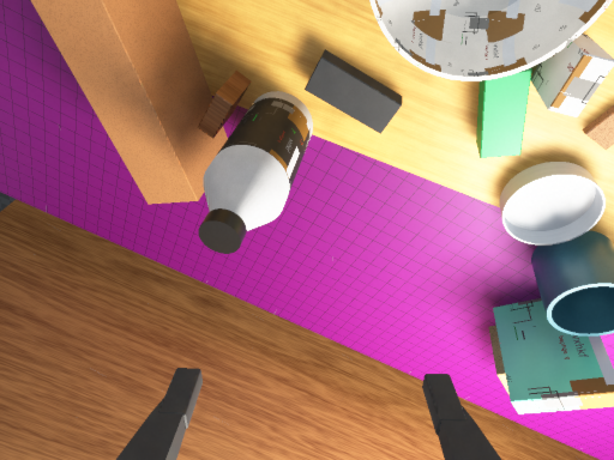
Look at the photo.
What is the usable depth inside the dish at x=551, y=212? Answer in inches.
0.7
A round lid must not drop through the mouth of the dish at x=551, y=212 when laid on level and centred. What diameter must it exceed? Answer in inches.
3.2
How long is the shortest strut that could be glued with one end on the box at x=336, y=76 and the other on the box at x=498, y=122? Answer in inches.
2.5
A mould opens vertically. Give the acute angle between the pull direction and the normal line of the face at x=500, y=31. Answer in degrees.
45
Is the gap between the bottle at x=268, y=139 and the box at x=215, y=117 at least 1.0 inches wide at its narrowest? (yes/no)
no
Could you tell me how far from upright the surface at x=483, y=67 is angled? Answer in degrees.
8
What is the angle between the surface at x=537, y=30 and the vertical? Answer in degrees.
30
